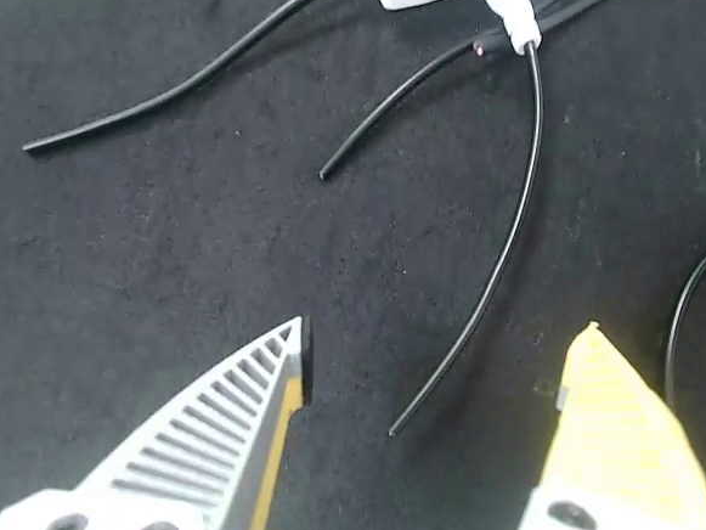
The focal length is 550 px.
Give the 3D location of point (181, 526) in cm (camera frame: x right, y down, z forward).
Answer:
(-2.2, 3.3, 7.1)

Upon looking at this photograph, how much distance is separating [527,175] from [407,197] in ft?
0.13

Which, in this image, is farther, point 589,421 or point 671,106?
point 671,106

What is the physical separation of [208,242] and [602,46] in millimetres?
153

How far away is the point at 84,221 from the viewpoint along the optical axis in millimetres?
183

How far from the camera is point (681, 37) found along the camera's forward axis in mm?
197

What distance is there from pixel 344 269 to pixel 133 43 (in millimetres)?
114

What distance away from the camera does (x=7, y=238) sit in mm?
182

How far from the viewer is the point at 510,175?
0.19 metres

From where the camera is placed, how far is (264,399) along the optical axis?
10.2 cm

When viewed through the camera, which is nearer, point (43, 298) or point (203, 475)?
point (203, 475)

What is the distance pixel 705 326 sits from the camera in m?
0.18

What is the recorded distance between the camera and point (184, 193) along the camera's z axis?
0.607ft

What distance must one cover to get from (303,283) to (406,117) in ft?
0.22

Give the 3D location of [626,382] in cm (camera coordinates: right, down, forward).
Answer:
(5.3, 2.3, 11.0)

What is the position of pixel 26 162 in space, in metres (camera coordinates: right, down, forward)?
(-0.113, -0.035, 0.188)

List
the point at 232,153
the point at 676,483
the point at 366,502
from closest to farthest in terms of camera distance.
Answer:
the point at 676,483 < the point at 366,502 < the point at 232,153

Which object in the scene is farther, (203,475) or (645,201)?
(645,201)

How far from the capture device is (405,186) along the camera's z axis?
18.5cm

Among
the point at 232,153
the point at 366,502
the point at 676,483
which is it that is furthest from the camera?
the point at 232,153

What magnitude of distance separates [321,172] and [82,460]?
0.381 ft

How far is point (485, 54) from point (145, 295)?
14.1 centimetres

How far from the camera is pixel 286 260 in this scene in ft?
0.59
